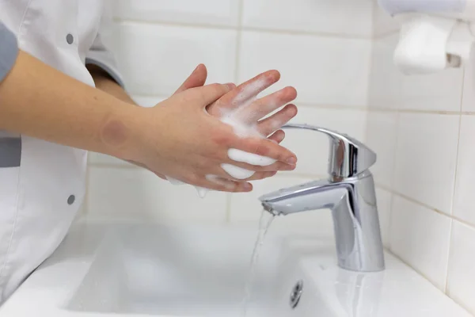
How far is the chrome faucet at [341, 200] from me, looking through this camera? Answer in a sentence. The depth of the chrome faucet at [341, 200] is 78.0 cm.
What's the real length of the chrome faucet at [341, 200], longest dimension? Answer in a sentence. The estimate for the length of the chrome faucet at [341, 200] is 16.0 cm.
